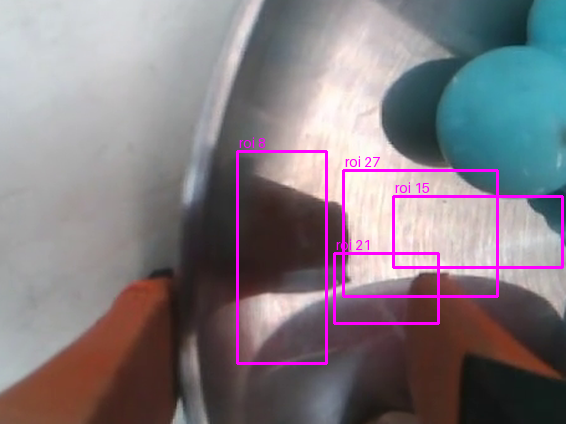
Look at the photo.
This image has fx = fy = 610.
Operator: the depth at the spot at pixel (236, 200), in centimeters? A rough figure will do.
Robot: 12
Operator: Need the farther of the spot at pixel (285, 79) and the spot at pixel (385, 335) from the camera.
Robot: spot at pixel (385, 335)
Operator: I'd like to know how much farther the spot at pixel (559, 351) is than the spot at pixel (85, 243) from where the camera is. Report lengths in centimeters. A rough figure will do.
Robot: 5
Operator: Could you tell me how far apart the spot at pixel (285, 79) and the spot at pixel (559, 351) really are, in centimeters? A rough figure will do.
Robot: 11
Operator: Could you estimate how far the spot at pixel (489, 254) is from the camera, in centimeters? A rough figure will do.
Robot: 15
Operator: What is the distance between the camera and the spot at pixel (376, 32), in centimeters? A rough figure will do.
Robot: 12
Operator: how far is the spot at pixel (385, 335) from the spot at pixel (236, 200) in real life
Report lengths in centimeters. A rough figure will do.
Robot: 5
